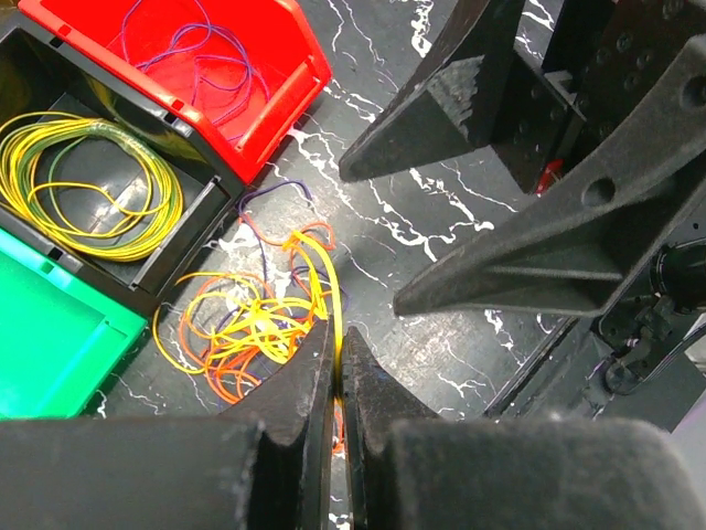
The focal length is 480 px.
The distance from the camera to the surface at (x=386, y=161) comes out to 22.4 centimetres.
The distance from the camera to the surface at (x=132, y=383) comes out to 35.1 centimetres.
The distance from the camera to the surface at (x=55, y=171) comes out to 36.3 centimetres.
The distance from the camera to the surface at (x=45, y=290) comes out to 34.7 centimetres.
